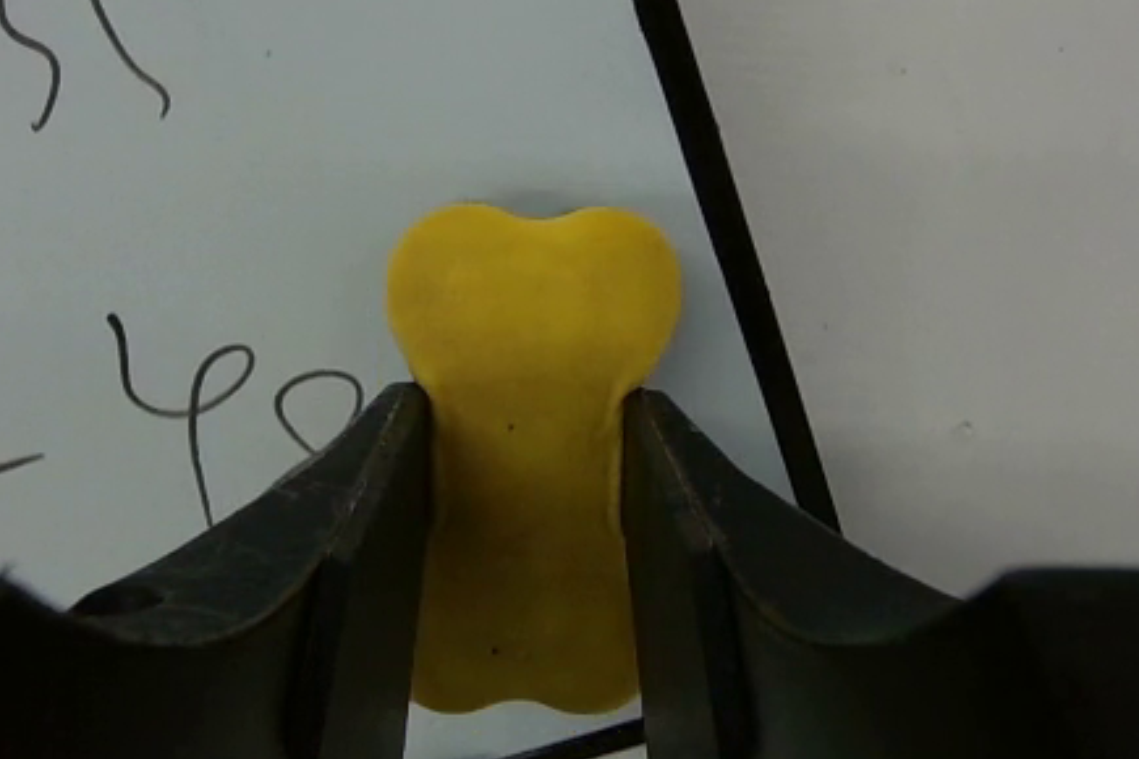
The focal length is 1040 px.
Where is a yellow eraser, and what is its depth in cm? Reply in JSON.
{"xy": [530, 323], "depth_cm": 13.6}
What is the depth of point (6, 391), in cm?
16.8
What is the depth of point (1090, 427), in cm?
21.0
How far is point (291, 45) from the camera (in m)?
0.151
